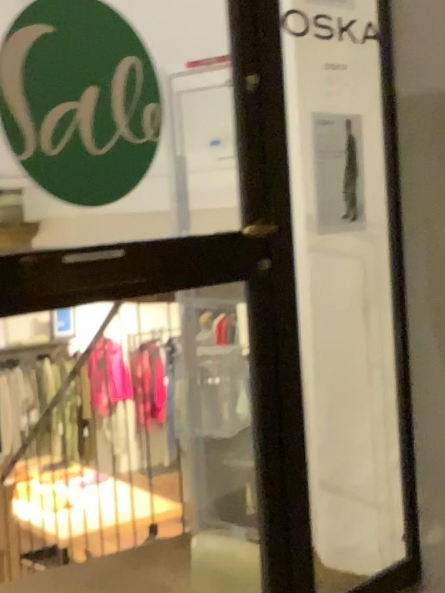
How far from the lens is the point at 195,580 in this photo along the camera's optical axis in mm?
2997

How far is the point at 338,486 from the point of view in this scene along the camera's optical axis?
118 inches

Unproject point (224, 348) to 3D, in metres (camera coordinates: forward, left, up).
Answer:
(3.37, -0.01, -0.17)

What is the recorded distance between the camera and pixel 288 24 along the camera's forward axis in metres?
2.99

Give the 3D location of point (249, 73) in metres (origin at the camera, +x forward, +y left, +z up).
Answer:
(2.43, -0.06, 0.52)

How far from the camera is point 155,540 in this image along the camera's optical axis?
3.38 m

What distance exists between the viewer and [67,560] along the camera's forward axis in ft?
10.7

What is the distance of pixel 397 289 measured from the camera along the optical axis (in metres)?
2.75

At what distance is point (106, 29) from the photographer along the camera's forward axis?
197cm

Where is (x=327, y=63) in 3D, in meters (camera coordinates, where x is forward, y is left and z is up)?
(2.93, -0.30, 0.66)

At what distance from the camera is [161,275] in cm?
212

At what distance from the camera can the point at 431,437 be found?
274cm
